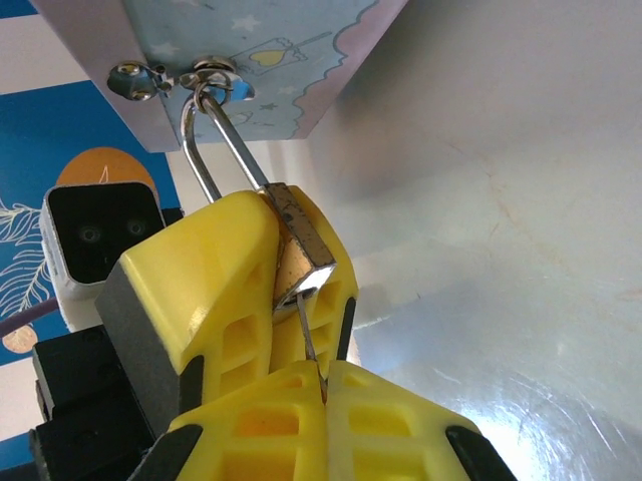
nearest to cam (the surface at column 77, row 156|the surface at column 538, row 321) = The surface at column 538, row 321.
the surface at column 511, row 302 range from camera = 11.3 cm.
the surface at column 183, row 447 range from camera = 5.8 cm.
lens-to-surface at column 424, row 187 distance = 14.1 cm.
